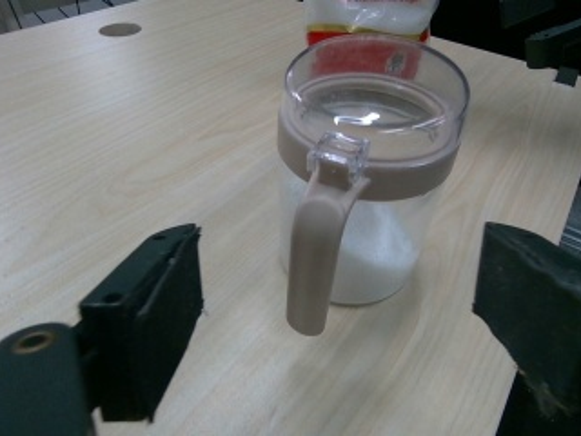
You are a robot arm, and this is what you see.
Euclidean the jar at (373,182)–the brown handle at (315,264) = 3.7cm
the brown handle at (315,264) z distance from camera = 14.1cm
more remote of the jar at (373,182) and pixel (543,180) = pixel (543,180)
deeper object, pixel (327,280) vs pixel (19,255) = pixel (19,255)
